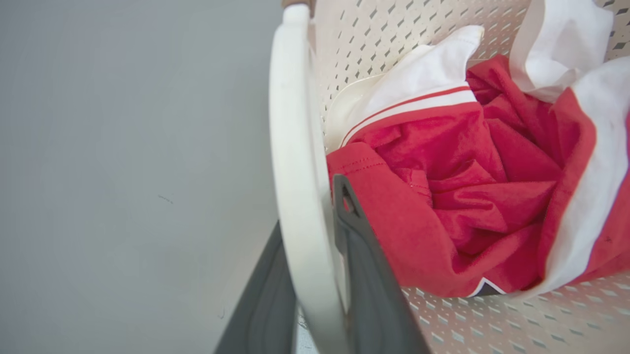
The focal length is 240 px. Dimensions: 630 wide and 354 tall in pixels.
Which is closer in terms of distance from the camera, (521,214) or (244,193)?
(521,214)

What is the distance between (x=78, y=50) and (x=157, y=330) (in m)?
0.401

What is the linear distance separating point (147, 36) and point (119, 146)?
6.26 inches

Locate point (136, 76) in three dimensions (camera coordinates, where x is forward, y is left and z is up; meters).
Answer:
(0.325, 0.246, 0.126)

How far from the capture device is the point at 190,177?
323mm

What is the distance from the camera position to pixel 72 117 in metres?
0.318

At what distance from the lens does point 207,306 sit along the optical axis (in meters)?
0.309

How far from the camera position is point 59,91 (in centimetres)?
31.8

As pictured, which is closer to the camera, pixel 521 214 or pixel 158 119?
pixel 521 214

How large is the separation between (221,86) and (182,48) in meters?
0.077

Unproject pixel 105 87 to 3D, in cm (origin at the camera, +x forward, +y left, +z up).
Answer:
(32.2, 29.1, 11.2)

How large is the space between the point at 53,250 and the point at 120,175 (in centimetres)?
14.0

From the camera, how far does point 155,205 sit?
1.043 ft

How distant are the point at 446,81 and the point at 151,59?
369mm

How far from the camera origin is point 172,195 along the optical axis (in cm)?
32.0

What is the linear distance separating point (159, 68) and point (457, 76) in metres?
0.362

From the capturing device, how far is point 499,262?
0.149 m

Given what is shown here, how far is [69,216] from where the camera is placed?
0.310 metres

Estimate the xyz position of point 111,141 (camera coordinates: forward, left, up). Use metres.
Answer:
(0.319, 0.276, 0.036)

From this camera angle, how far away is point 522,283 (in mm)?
153

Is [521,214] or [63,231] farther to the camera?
[63,231]
